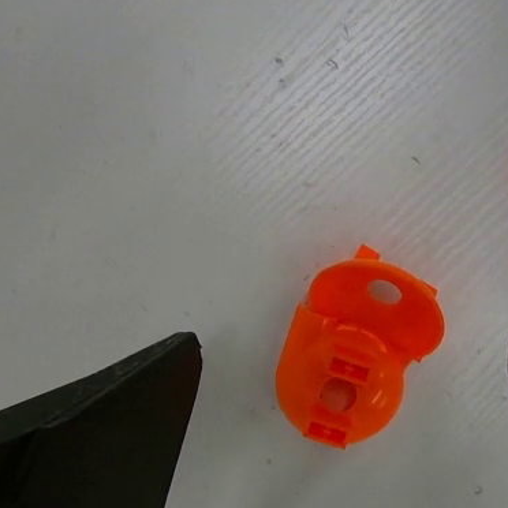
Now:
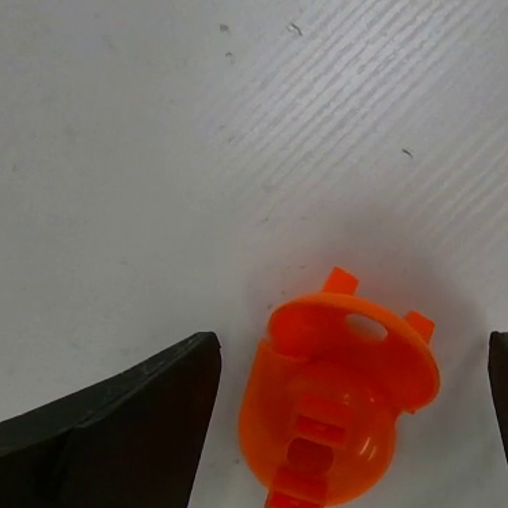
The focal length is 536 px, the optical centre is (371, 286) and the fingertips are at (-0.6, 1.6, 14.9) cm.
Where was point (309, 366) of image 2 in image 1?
[337, 324]
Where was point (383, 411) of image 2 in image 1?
[395, 362]
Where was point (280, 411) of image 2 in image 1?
[314, 361]
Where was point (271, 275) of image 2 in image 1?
[307, 252]
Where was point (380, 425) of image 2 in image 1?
[392, 374]
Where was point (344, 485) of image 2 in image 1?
[361, 425]
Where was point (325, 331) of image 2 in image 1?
[352, 295]
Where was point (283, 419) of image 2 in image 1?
[316, 368]
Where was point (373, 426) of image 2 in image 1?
[386, 375]
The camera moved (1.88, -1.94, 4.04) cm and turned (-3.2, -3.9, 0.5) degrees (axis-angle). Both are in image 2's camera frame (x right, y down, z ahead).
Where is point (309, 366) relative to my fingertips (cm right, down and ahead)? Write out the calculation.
Match in image 1: (337, 324)
Lens distortion: small
With the camera's turn undone = (337, 324) rotated by (3.2, 3.9, -0.5) degrees = (374, 294)
Disparity in y = 294 − 366 = -72 px
Pixels from centre = 294 − 286 = 8 px
Depth = (focal length × move down − pixels from centre × move ahead) / disparity = (536 × (-1.94) − 8 × 4.04) / (-72) = (-1039.84 − 32.32) / (-72) = -1072.16 / (-72) = 14.9 cm
Right of the camera = (x − centre x) × depth / focal length = (309 − 371) × 14.9 / 536 = -1.7 cm
Down from the camera = (y − centre y) × depth / focal length = (366 − 286) × 14.9 / 536 = 2.2 cm
Offset = (right, down, depth) − fingertips = (-1.7, 2.2, 14.9) − (-0.6, 1.6, 14.9) = (-1.1, 0.6, 0.0) cm
Between the fingers? yes
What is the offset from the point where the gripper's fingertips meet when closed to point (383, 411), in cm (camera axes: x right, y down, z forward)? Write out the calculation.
Match in image 1: (395, 362)
Lens distortion: small
With the camera's turn undone = (395, 362) rotated by (3.2, 3.9, -0.5) degrees = (432, 332)
Disparity in y = 332 − 411 = -79 px
Pixels from centre = 332 − 286 = 46 px
Depth = (focal length × move down − pixels from centre × move ahead) / disparity = (536 × (-1.94) − 46 × 4.04) / (-79) = (-1039.84 − 185.84) / (-79) = -1225.68 / (-79) = 15.5 cm
Right of the camera = (x − centre x) × depth / focal length = (383 − 371) × 15.5 / 536 = 0.3 cm
Down from the camera = (y − centre y) × depth / focal length = (411 − 286) × 15.5 / 536 = 3.6 cm
Offset = (right, down, depth) − fingertips = (0.3, 3.6, 15.5) − (-0.6, 1.6, 14.9) = (0.9, 2.0, 0.6) cm
Between the fingers? maybe
